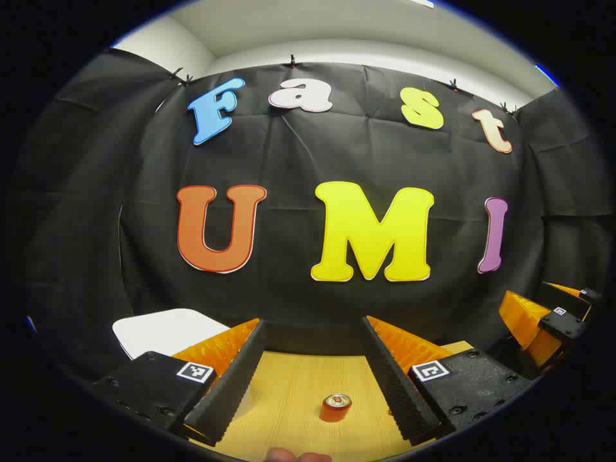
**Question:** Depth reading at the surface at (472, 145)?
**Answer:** 20.0 inches

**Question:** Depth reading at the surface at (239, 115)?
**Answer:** 23.7 inches

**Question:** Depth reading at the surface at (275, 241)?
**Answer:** 21.7 inches

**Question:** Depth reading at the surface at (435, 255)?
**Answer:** 19.5 inches

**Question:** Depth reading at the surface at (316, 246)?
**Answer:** 21.1 inches

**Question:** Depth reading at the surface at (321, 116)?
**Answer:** 22.6 inches

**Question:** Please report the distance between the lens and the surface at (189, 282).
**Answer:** 21.7 inches

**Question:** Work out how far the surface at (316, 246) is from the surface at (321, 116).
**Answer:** 18.7 inches

